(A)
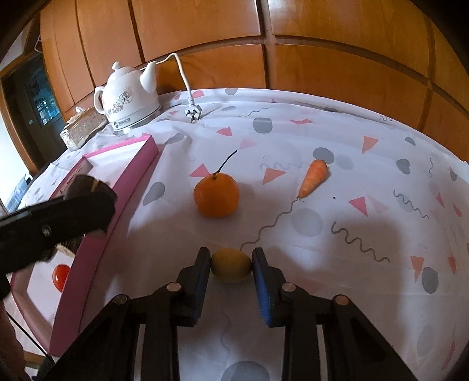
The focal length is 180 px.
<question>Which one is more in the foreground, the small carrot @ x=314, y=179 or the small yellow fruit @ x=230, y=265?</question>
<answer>The small yellow fruit.</answer>
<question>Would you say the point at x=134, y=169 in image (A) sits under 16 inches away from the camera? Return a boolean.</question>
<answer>True</answer>
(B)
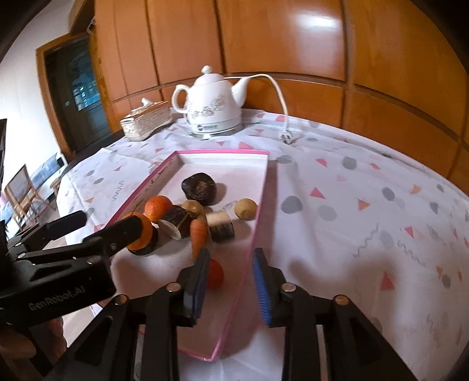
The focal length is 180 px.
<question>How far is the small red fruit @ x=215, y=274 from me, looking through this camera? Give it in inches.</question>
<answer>6.1 inches.</answer>
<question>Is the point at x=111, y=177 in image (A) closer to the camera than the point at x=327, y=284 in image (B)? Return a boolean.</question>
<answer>False</answer>
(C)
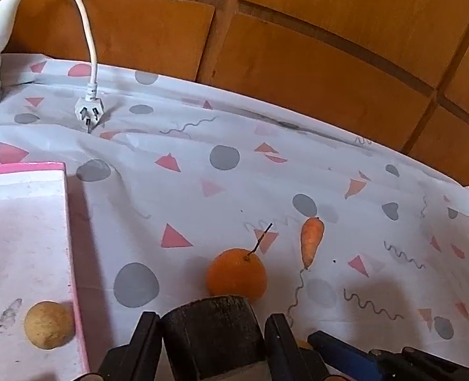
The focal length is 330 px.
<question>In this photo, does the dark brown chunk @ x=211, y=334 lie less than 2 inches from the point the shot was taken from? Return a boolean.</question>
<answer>False</answer>
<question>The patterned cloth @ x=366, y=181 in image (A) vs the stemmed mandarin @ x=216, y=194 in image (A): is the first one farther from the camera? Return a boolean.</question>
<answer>True</answer>
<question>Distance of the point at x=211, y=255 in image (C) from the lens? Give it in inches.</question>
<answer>9.8 inches.</answer>
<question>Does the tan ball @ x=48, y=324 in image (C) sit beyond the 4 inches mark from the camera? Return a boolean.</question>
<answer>True</answer>
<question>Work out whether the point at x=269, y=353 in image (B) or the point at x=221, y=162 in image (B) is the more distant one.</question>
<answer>The point at x=221, y=162 in image (B).</answer>
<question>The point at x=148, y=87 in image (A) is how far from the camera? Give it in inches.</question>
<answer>13.3 inches.</answer>
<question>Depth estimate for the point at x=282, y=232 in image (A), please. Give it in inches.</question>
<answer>5.9 inches.</answer>
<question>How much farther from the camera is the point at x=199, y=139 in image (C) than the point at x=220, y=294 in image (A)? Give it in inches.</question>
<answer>10.0 inches.</answer>
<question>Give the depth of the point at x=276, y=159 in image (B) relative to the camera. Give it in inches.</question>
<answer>12.5 inches.</answer>
